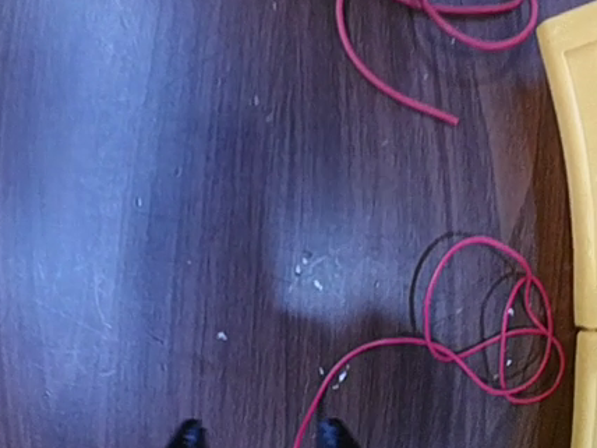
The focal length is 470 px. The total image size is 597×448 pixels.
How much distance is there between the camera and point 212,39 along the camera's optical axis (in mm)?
181

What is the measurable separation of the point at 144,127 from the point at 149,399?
110 millimetres

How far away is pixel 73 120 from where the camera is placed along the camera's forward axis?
0.581 ft

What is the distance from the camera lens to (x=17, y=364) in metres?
0.173

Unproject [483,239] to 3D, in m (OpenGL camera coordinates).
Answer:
(0.076, -0.007, -0.185)

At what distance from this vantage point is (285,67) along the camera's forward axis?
18.3 cm

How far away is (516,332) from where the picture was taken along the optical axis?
0.185 metres

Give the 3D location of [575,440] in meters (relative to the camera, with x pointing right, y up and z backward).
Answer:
(0.113, -0.088, -0.157)

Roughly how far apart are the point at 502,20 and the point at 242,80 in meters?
0.122

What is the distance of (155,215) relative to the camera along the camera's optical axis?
0.584 ft

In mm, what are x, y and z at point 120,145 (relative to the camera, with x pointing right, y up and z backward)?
(-71, 31, -178)

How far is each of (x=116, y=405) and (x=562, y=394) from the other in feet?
0.640

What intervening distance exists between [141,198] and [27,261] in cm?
5.8

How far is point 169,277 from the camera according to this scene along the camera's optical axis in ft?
0.583

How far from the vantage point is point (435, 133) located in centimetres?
18.5

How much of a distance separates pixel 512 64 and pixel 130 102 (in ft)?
0.544

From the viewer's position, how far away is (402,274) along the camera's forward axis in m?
0.183

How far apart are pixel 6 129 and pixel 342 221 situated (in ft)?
0.487
